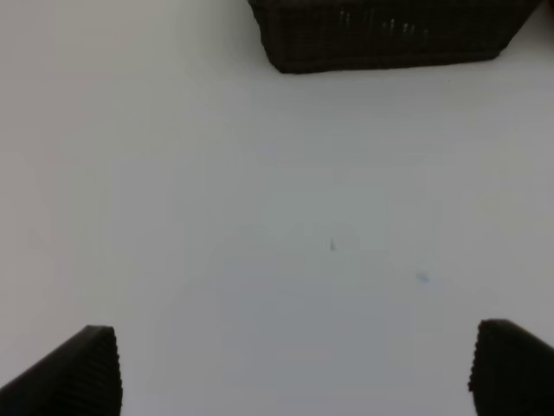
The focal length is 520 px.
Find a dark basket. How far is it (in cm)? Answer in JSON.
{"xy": [389, 39], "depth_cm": 48.6}
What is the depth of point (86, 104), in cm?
48.9
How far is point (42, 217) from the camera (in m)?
0.423
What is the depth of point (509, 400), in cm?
9.9
